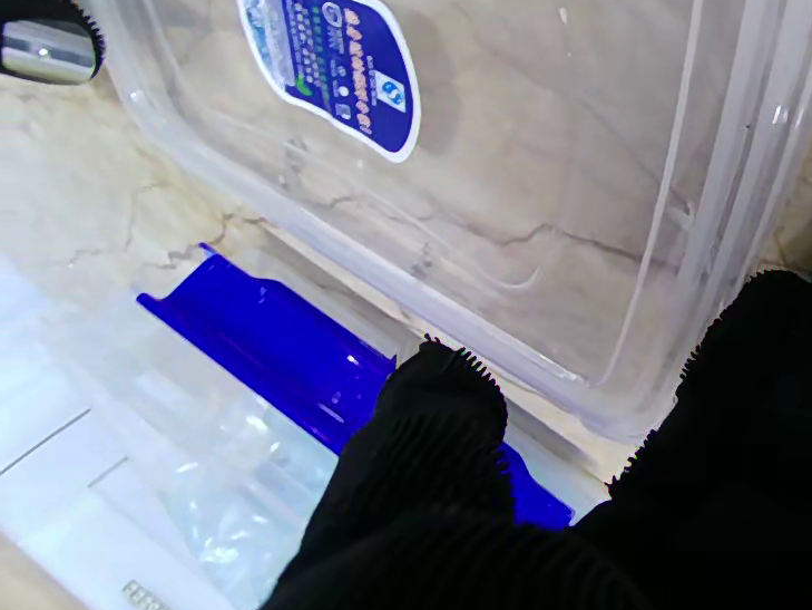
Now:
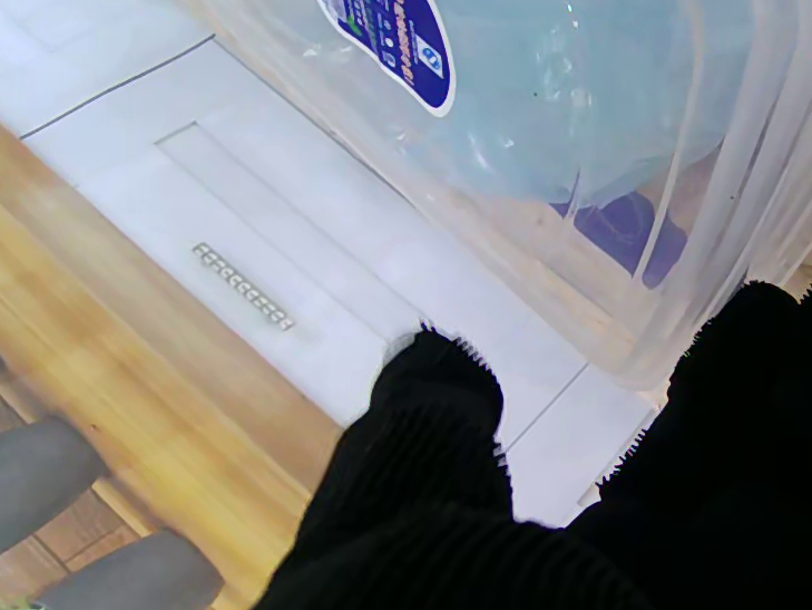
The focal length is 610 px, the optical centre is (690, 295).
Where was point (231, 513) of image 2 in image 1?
out of view
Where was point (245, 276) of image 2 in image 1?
out of view
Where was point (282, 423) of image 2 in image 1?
out of view
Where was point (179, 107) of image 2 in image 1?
[111, 447]
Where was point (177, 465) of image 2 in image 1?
out of view
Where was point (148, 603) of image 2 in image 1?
out of view
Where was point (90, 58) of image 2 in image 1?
[30, 410]
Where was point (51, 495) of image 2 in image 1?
out of view
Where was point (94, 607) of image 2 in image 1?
out of view
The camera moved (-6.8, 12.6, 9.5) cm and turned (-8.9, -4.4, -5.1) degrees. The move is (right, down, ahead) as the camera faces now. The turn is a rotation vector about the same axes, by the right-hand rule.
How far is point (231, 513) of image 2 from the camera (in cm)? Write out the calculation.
Match in image 1: out of view, so can't triangulate
Estimated depth ≈ 29.0 cm
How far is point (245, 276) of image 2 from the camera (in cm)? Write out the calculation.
Match in image 1: out of view, so can't triangulate
Estimated depth ≈ 35.8 cm
